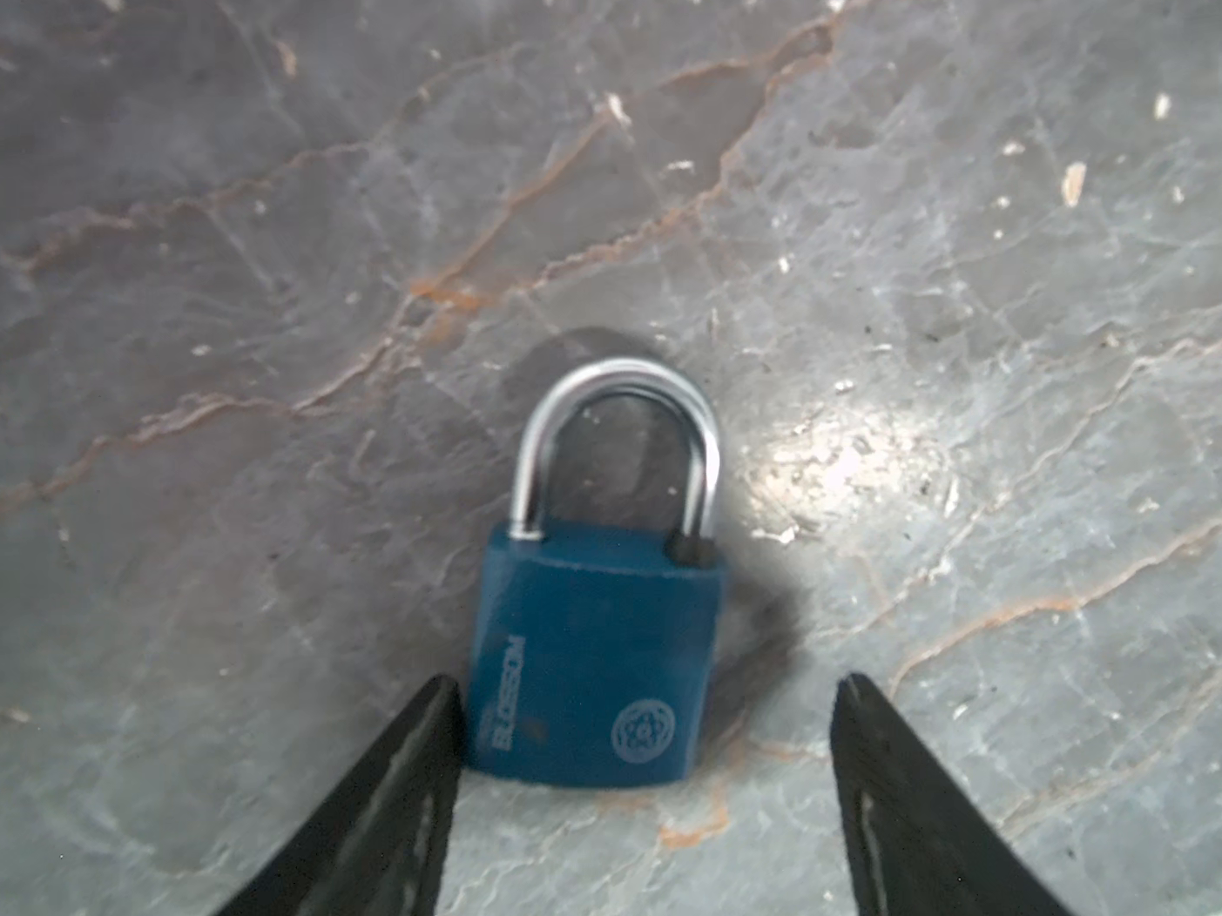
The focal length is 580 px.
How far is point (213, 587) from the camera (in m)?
0.092
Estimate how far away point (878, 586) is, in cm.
10.7
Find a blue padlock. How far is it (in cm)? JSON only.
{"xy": [601, 601], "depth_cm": 8.6}
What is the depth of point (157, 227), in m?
0.083
